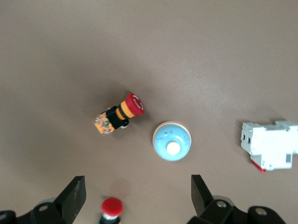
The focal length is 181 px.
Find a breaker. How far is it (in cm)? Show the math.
Location: (270, 150)
Edges: (268, 124), (271, 170)
Size in pixels = sqrt((271 - 268)**2 + (170 - 124)**2) = 46 px
True size ~ 7.1 cm
Depth = focal length * true size / size in pixels = 181 * 7.1 / 46 = 27.9 cm
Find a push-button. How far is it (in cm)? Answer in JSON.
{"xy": [119, 115], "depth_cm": 28.1}
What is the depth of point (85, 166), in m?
0.33
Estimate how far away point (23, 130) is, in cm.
32.4
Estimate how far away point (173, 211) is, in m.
0.33
